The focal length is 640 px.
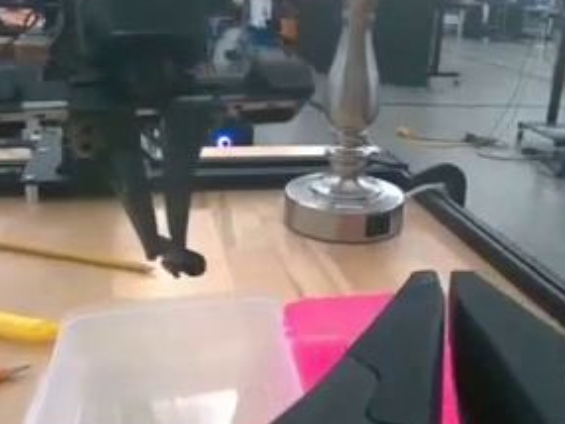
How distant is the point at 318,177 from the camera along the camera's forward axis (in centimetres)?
70.9

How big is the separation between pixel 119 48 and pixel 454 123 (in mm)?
4483

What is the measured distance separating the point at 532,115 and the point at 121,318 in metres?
4.73

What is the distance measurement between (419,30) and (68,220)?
476.6 cm

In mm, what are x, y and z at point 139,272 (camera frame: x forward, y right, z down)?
(564, -115, 50)

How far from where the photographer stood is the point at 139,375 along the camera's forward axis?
0.42 meters

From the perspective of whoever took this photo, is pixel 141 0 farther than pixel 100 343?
No

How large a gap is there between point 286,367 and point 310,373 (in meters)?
0.04

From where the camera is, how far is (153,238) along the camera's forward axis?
0.35 metres

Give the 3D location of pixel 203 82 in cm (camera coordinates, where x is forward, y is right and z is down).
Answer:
(35.0, -4.0, -6.9)

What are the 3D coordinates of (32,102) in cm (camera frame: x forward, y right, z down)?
(33.8, -12.0, -5.4)

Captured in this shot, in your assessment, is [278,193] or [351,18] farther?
[278,193]

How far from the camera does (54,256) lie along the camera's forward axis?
0.59 metres

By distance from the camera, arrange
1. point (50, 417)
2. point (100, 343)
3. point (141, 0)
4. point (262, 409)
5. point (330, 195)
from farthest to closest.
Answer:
point (330, 195), point (100, 343), point (262, 409), point (50, 417), point (141, 0)

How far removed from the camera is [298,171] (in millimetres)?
785

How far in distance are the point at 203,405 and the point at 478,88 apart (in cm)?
516.4

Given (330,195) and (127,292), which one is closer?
(127,292)

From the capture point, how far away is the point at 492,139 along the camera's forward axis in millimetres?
4235

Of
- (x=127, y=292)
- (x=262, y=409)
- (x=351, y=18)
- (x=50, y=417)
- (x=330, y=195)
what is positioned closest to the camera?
(x=50, y=417)

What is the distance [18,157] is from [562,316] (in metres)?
0.62

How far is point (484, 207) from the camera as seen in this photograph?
3.18m

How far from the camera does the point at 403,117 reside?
4656mm

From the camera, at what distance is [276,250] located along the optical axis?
2.015 ft
